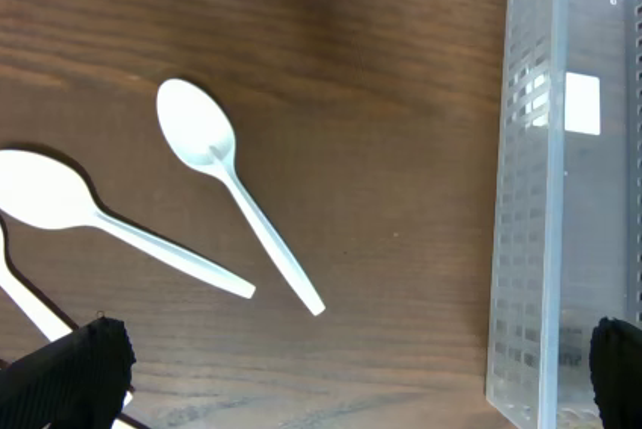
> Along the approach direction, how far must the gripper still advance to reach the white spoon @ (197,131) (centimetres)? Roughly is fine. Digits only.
21
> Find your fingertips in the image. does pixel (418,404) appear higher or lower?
lower
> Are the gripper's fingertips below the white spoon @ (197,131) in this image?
yes
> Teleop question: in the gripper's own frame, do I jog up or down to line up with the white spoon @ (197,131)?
down
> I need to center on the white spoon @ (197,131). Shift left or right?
left
